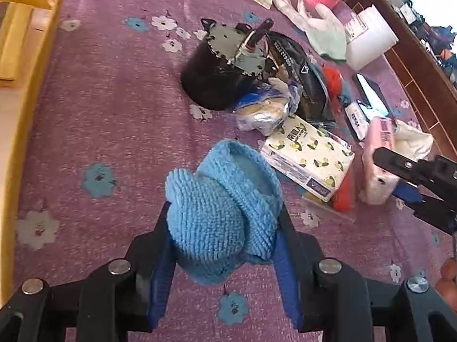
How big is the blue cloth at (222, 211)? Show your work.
Real size: about 4.0 cm
Endpoints: (202, 161), (244, 262)
Apparent size = sqrt((244 - 202)^2 + (262 - 161)^2) = 109 px
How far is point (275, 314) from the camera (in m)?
0.175
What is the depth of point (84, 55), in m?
0.217
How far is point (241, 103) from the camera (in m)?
0.247
